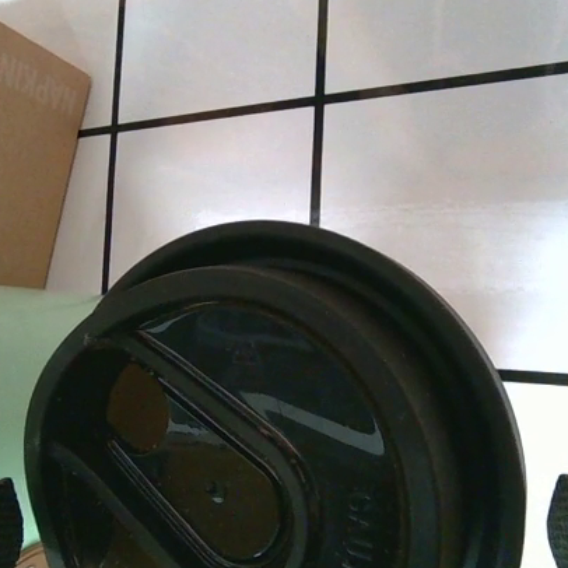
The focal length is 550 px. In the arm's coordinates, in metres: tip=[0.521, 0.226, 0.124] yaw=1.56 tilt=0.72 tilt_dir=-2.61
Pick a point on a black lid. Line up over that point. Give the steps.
Black lid: at (270, 438)
Where the gripper would land: (281, 507)
Gap right in the image ≈ 0.005 m
Gap up in the image ≈ 0.013 m
Image right, in the arm's axes = (cos(yaw), sin(yaw)) = (cos(1.56), sin(1.56)) = (0.011, 1.000)
Image up, in the arm's axes = (-sin(yaw), cos(yaw)) = (-1.000, 0.011)
Move = gap right × image right + gap up × image up = 0.005 × (0.011, 1.000) + 0.013 × (-1.000, 0.011) = (-0.013, 0.005) m
Goal = tip + move = (0.521, 0.226) + (-0.013, 0.005) = (0.508, 0.231) m
Length of the move = √((-0.013)² + 0.005²) = 0.014 m
Lined up before moving (within 0.02 m)? 0.014 < 0.02, so yes
